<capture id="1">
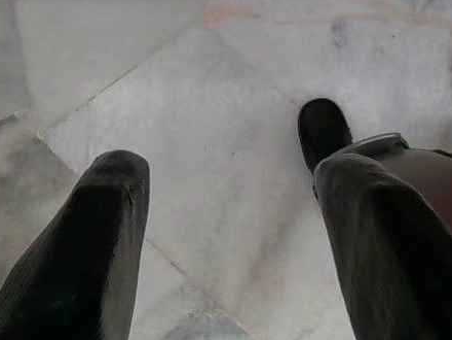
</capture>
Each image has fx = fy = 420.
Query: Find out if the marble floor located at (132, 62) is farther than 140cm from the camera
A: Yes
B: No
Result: B: No
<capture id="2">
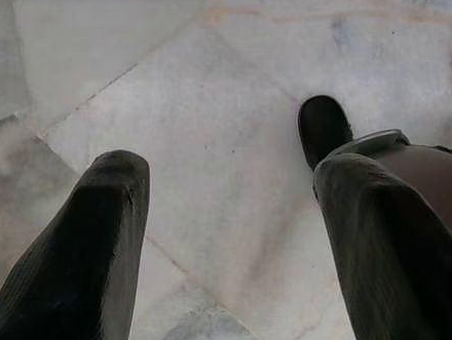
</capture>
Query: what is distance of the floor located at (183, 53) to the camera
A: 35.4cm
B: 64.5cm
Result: B: 64.5cm
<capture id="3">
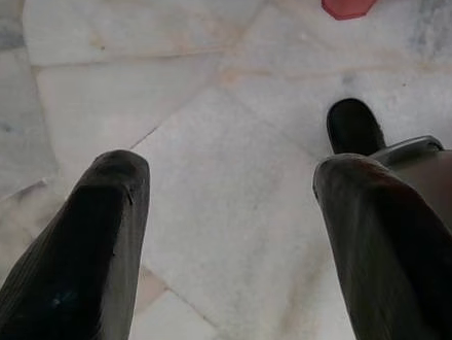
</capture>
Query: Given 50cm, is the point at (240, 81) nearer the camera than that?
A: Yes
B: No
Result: B: No
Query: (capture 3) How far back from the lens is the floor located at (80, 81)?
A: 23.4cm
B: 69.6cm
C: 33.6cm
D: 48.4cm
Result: B: 69.6cm
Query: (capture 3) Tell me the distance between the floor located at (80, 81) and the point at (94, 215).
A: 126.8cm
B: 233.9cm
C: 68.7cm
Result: C: 68.7cm
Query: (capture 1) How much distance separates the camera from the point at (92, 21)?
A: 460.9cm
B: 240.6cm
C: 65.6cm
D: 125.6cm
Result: C: 65.6cm
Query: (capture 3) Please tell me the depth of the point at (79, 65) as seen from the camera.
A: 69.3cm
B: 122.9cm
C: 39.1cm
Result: A: 69.3cm
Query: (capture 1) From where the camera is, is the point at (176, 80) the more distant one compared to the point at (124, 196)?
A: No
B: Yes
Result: B: Yes
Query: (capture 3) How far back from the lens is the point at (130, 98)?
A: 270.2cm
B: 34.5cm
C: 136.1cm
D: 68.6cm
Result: D: 68.6cm
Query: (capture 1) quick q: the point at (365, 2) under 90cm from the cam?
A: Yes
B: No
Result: A: Yes
